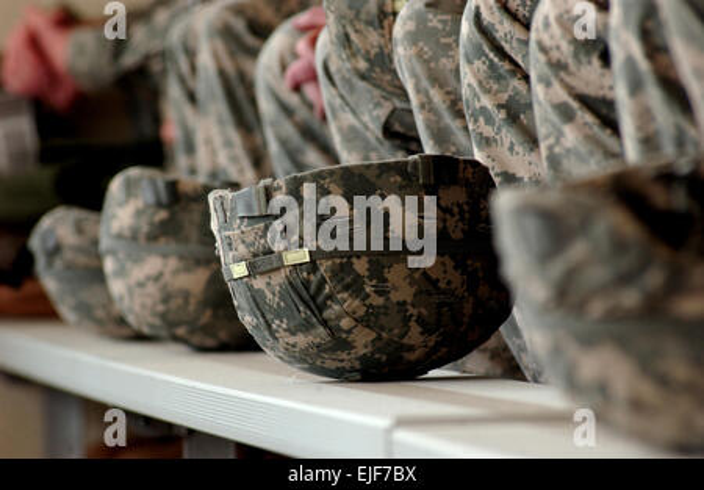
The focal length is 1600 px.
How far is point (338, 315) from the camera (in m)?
1.455
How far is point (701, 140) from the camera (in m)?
1.202
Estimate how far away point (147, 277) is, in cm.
192.0
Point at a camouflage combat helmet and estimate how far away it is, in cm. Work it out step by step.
Position in the image: (366, 281)
Opposite edges: (226, 268), (498, 274)
Size in pixels = √((498 - 226)² + (274 - 268)²) = 272 px
Actual size ≈ 25.0 cm
Depth = focal length × actual size / size in pixels = 1600 × 25.0 / 272 = 147.1 cm
